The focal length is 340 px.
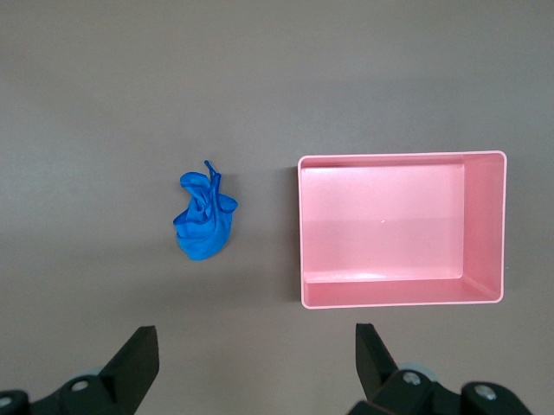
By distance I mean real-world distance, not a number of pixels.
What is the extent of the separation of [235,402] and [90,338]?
12.03 inches

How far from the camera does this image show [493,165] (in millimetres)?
536

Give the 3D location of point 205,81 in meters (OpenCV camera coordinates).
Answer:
(-0.131, -0.227, 0.595)

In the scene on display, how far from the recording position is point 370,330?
0.459ft

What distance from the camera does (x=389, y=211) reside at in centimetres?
61.1

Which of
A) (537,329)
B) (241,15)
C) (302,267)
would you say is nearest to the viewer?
(302,267)

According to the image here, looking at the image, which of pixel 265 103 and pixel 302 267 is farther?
pixel 265 103

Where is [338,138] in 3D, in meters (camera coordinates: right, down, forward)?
(0.108, -0.126, 0.602)

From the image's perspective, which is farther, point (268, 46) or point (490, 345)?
point (490, 345)

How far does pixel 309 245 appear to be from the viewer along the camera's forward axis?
61.7 cm

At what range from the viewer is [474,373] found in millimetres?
639

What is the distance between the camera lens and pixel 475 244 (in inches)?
23.05

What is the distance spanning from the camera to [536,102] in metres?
0.596

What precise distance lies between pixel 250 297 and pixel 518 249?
0.509m

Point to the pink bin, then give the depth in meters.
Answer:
(398, 292), 0.574 meters

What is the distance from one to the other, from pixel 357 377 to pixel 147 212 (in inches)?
19.91

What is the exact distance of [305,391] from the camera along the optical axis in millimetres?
643

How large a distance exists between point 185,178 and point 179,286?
8.29 inches
